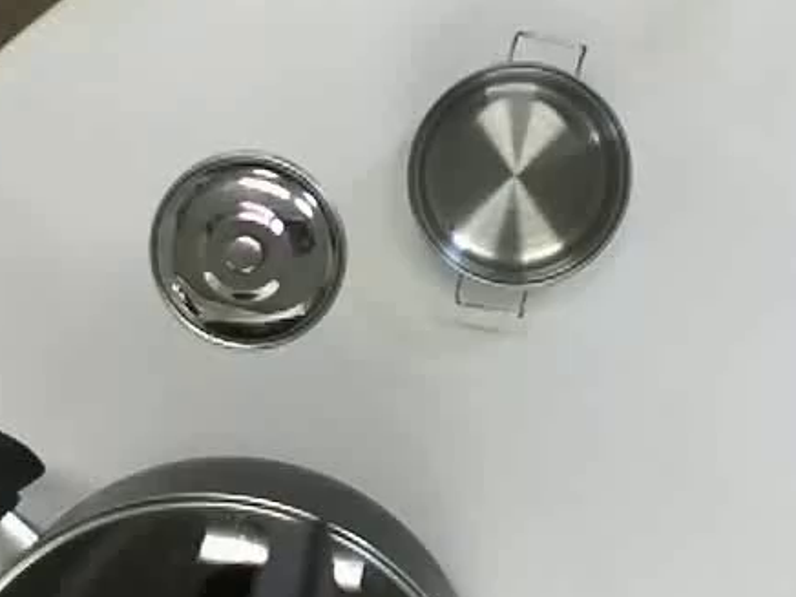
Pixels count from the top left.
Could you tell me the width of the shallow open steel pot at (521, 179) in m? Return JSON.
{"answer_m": 0.104}
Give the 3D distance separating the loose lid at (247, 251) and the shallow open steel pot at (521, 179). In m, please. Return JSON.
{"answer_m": 0.137}
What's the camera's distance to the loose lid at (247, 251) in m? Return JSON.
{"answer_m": 0.652}
